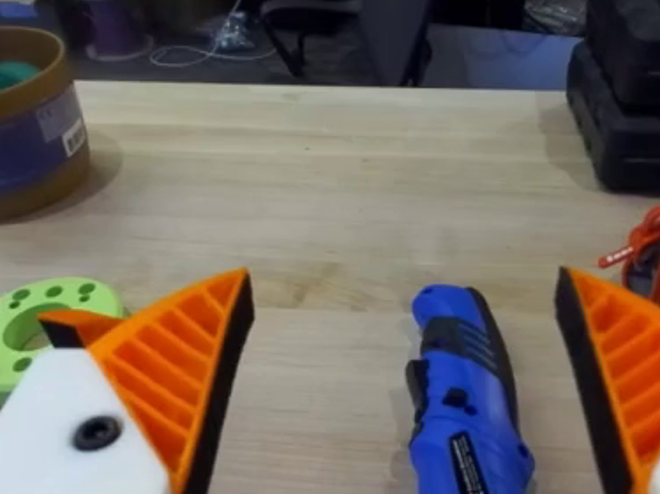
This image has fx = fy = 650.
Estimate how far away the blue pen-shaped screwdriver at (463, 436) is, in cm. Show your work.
Physical span ≈ 5.0 cm
Endpoints: (411, 438), (520, 434)
Span in pixels = √((520 − 411)² + (438 − 434)²) = 109 px
Distance from the camera = focal length × physical span ÷ span in pixels = 650 × 5.0 ÷ 109 = 29.8 cm
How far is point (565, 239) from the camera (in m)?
0.457
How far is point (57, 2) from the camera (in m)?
2.819
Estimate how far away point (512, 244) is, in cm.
45.2
